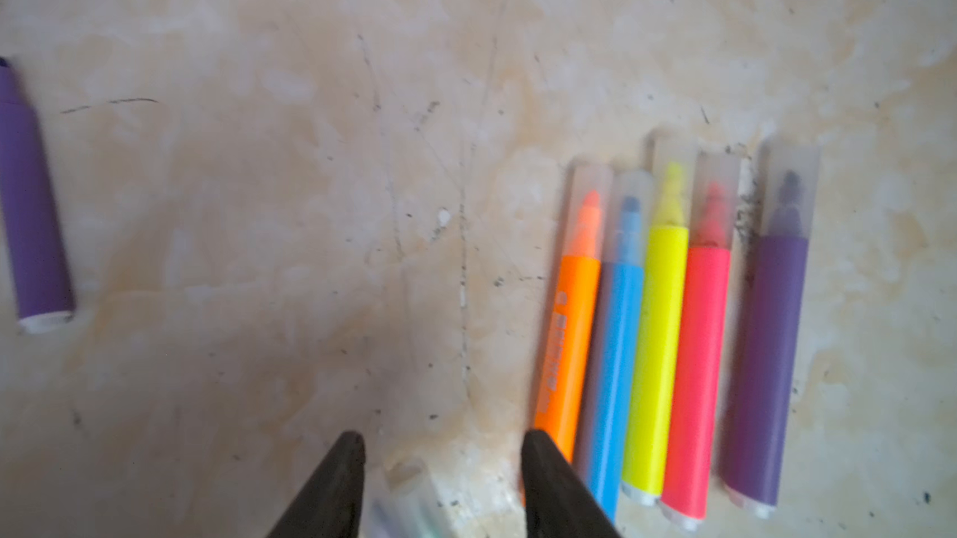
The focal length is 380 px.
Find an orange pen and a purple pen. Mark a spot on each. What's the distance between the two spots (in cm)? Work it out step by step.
Orange pen: pixel (592, 177), depth ~ 15.7 cm
Purple pen: pixel (38, 269), depth ~ 15.9 cm
Gap across the image ~ 23.6 cm
Depth gap = 15.9 - 15.7 = 0.2 cm
Total distance = sqrt(gap across the image**2 + depth gap**2) = sqrt(23.6**2 + 0.2**2) = 23.6 cm
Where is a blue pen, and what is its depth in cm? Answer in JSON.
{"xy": [611, 363], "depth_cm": 14.7}
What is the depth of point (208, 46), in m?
0.178
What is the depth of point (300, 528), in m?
0.065
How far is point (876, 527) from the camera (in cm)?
14.4
